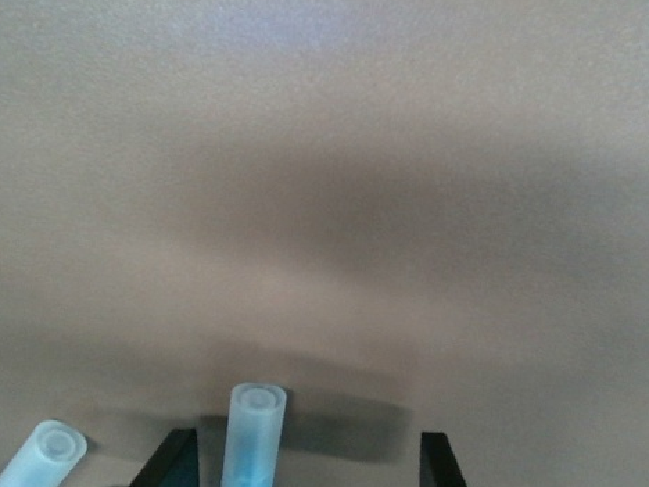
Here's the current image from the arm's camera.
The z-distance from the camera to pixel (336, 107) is 5 inches.
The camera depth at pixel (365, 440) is 6 inches.
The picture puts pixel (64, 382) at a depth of 6 inches.
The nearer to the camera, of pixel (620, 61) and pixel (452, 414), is pixel (620, 61).
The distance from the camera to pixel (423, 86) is 5 inches.
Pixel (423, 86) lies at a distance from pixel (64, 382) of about 5 inches.
